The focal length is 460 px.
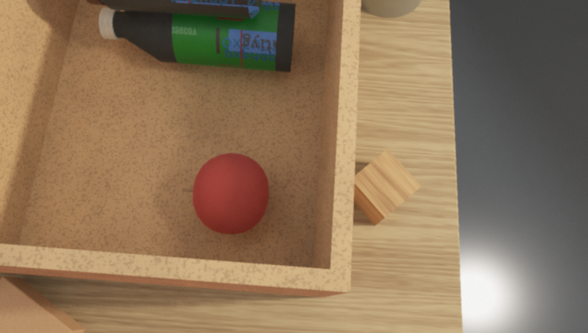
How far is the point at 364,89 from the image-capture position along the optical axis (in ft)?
1.601

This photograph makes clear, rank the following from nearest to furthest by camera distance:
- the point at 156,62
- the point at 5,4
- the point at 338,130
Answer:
the point at 338,130, the point at 5,4, the point at 156,62

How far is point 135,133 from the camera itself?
1.519 feet

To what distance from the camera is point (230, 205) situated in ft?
1.231

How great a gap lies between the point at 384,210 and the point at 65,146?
12.54 inches

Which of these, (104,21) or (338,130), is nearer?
(338,130)

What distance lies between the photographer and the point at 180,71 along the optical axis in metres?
0.485

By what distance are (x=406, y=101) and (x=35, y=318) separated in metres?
0.403

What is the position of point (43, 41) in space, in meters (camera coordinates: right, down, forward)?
(-0.242, -0.121, 0.442)

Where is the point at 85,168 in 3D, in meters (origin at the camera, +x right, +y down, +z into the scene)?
(-0.205, 0.002, 0.451)

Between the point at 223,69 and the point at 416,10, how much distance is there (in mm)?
229

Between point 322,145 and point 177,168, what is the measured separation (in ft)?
0.485

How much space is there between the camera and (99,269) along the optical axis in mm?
262

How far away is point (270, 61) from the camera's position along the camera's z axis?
0.444 m

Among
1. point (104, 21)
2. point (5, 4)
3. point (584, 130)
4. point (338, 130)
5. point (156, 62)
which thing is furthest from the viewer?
point (584, 130)

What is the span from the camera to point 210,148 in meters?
0.461

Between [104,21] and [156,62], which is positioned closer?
[104,21]

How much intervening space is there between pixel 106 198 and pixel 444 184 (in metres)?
0.334

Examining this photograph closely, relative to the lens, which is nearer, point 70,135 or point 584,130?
point 70,135

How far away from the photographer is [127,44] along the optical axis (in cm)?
49.2

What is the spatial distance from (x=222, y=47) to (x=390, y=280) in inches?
10.71

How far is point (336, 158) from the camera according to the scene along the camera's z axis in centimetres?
28.5

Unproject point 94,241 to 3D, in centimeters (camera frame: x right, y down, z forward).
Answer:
(-18.8, 7.0, 43.1)
